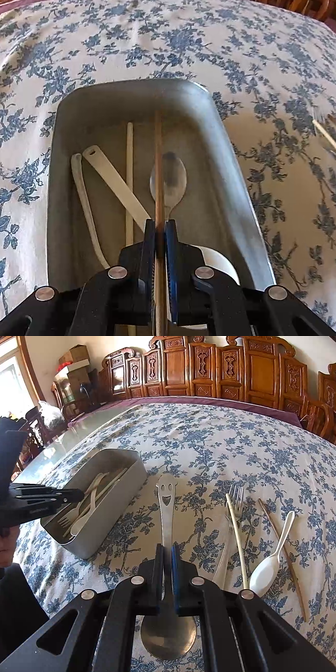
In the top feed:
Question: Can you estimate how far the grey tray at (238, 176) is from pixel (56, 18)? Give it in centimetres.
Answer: Roughly 46.2 cm.

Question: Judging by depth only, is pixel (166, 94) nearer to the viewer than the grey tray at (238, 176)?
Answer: no

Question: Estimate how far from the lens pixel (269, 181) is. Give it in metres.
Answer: Approximately 0.209 m.

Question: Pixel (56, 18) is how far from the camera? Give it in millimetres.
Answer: It's about 365 mm away.

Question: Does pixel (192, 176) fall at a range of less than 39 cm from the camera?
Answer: yes

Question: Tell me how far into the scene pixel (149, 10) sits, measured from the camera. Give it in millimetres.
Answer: That's 391 mm.

